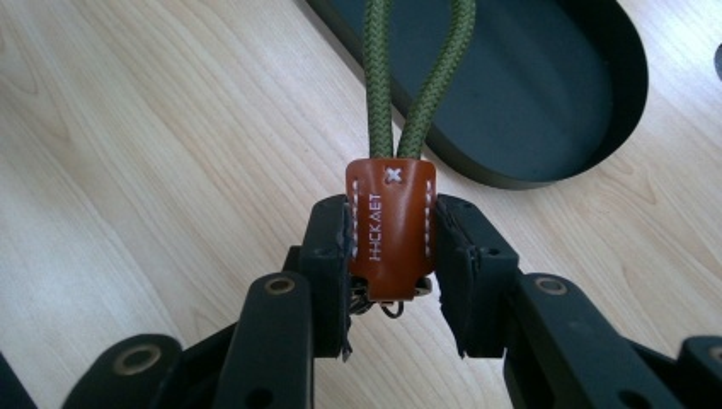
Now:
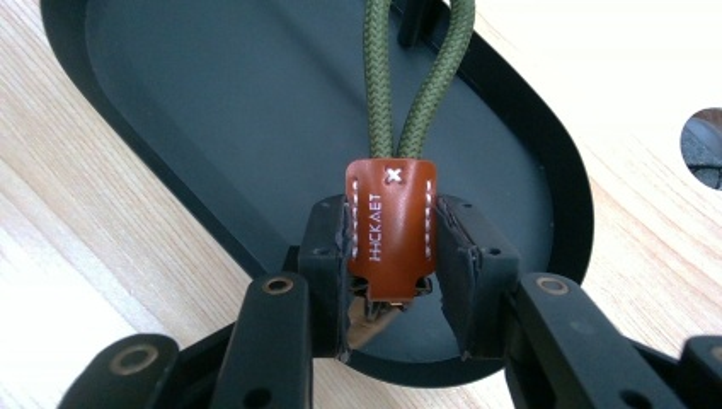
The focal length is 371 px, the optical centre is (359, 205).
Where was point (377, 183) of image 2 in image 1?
moved
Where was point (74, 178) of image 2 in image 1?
[267, 34]
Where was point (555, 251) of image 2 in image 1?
[613, 121]
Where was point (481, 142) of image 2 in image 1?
[561, 41]
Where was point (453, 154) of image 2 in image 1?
[541, 47]
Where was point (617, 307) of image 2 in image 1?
[657, 170]
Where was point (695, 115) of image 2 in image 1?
out of view
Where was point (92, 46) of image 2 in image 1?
out of view
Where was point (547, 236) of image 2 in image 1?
[607, 112]
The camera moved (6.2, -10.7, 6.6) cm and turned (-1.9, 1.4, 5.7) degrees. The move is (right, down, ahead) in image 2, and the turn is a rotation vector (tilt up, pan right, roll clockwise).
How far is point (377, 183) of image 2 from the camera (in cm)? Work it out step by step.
Match in image 1: it moved, so can't triangulate
Depth ≈ 8.5 cm
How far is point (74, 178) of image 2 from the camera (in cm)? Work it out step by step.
Match in image 1: (267, 34)
Lens distortion: small
With the camera's turn undone = (267, 34) rotated by (1.9, -1.4, -5.7) degrees = (238, 28)
Shift in x = 238 - 74 = 164 px
Pixels from centre = 238 - 359 = -121 px
Depth = (focal length · move right - pixels from centre · move ahead) / shift = (371 · 6.2 - (-121) · 6.6) / 164 = (2300.2 - (-798.6)) / 164 = 3098.8 / 164 = 18.9 cm
